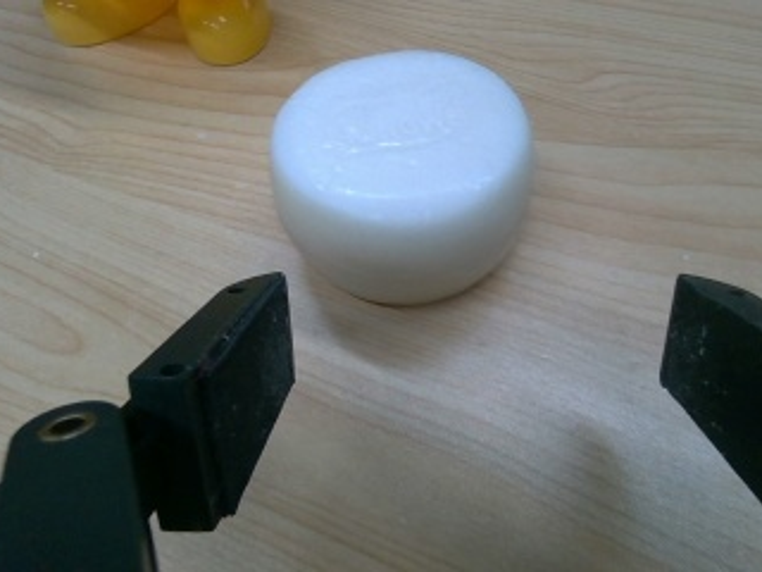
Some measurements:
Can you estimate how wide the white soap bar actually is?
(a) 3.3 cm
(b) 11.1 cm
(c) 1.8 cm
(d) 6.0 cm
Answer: (d) 6.0 cm
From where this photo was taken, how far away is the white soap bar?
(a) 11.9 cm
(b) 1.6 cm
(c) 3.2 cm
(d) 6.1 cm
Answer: (a) 11.9 cm
